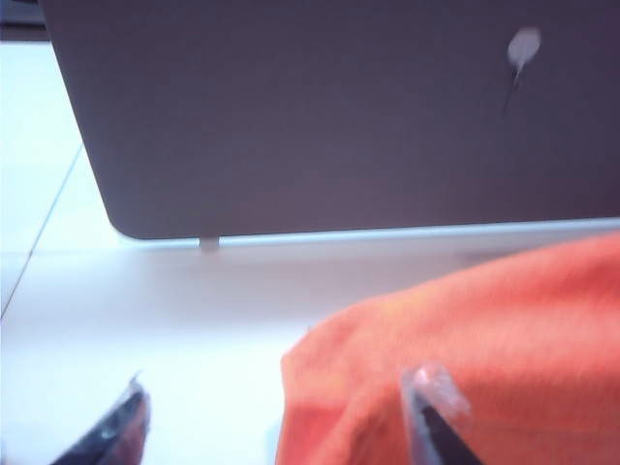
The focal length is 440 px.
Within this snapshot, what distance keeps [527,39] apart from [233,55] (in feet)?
0.885

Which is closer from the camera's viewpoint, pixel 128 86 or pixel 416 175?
pixel 128 86

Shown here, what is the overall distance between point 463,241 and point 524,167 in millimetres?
119

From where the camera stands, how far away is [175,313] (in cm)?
46.4

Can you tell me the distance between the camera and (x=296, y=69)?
1.306 ft

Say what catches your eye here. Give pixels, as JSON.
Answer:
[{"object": "cloth", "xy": [484, 348]}]

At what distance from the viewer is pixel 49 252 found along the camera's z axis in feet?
1.703

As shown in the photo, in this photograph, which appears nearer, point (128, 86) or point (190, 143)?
point (128, 86)

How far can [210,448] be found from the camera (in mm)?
363

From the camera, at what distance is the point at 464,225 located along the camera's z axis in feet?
1.854

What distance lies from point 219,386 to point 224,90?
0.270 m

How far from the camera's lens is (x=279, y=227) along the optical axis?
523mm

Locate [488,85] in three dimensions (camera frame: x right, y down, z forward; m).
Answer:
(0.168, -0.146, 0.436)

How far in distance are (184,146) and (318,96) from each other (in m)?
0.140

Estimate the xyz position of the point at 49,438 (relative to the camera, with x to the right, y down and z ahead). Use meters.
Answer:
(-0.220, 0.168, 0.360)

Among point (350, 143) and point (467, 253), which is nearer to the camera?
point (350, 143)

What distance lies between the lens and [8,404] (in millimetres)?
380

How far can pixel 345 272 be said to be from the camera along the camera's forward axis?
0.523 meters
